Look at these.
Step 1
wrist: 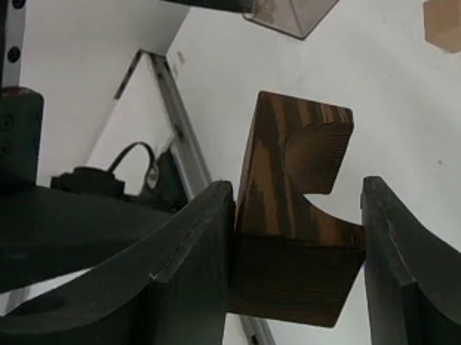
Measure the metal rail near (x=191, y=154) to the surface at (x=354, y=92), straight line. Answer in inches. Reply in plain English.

roughly 10.3 inches

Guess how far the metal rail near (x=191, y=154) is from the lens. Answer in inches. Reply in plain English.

Close to 26.7 inches.

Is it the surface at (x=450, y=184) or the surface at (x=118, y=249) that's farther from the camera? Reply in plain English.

The farther one is the surface at (x=450, y=184).

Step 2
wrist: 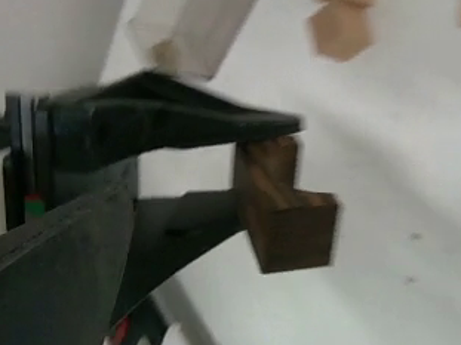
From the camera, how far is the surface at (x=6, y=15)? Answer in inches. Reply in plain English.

Maybe 30.6 inches.

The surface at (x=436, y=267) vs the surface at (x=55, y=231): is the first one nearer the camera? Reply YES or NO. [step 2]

NO.

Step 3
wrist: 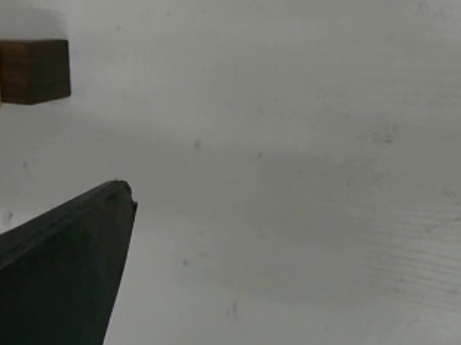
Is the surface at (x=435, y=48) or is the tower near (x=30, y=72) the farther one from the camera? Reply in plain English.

Probably the tower near (x=30, y=72).

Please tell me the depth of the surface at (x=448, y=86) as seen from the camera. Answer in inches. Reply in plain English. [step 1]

Roughly 15.0 inches.

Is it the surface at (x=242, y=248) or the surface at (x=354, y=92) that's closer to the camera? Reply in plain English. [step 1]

That would be the surface at (x=242, y=248).

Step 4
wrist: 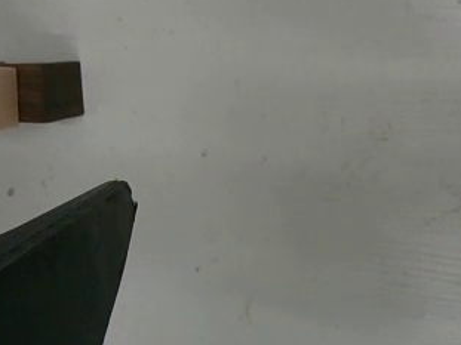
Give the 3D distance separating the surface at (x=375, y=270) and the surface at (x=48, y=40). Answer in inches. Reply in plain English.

Roughly 8.3 inches in a straight line.

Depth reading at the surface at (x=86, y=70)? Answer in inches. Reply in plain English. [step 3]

About 12.0 inches.

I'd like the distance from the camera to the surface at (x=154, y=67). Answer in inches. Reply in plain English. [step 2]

I'd estimate 22.0 inches.

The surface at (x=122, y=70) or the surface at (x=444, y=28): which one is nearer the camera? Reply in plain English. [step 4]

The surface at (x=444, y=28), it seems.

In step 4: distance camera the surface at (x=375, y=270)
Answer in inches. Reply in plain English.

It's roughly 11.0 inches from the lens.

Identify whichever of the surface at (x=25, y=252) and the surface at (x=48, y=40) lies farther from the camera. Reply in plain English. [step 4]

That's the surface at (x=48, y=40).

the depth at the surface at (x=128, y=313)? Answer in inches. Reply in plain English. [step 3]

About 13.2 inches.

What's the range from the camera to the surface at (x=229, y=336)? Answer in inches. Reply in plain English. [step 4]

12.8 inches or so.

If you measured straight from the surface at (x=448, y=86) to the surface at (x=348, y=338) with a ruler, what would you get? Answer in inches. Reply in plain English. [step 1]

Close to 7.6 inches.

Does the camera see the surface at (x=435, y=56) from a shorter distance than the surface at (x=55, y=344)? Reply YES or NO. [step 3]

NO.

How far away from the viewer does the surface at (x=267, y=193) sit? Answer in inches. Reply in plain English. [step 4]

It's 11.6 inches away.

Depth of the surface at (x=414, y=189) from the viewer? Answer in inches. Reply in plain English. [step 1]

Approximately 15.5 inches.

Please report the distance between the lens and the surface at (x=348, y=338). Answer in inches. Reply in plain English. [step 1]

Looks like 16.8 inches.

